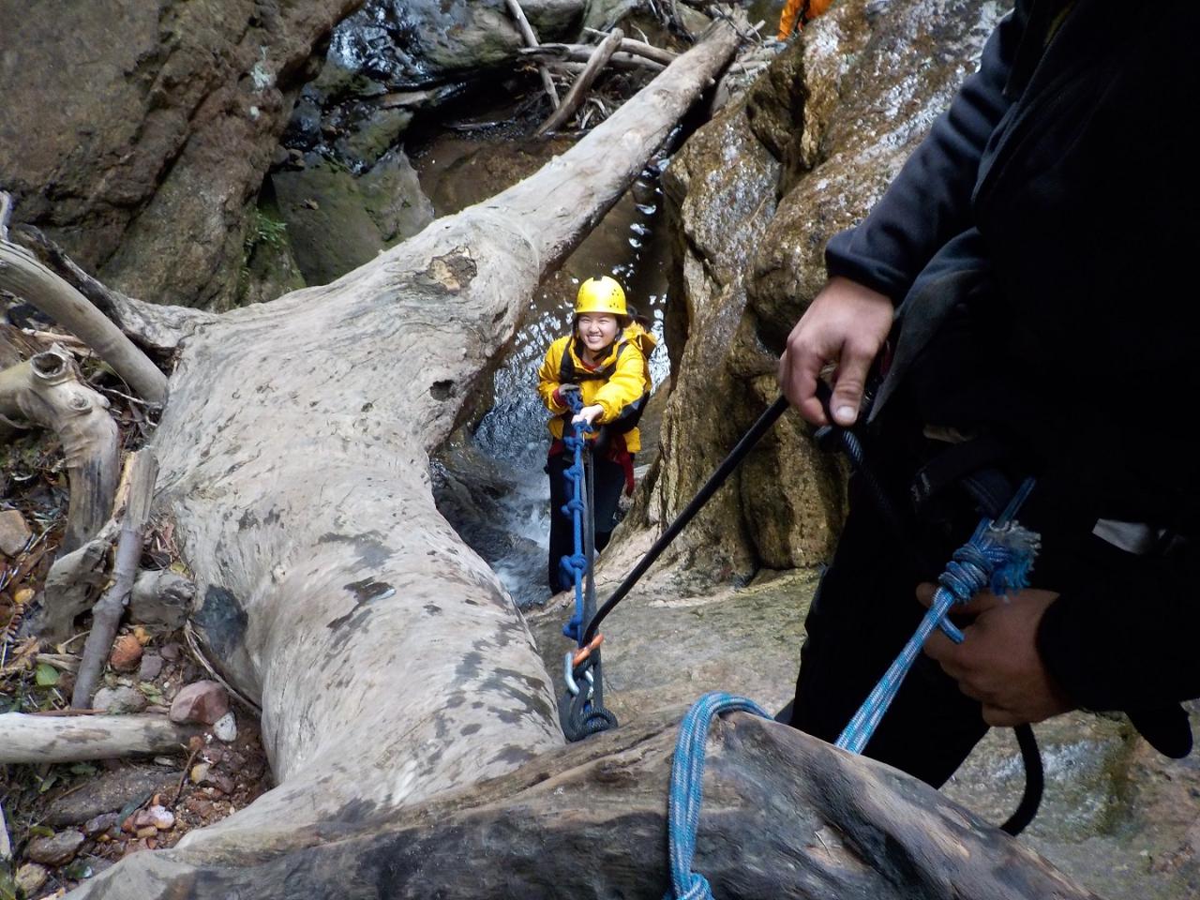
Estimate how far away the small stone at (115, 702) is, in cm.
246.1
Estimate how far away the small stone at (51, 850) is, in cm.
213.1
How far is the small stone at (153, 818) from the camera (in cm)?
223.0
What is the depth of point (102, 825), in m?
2.209
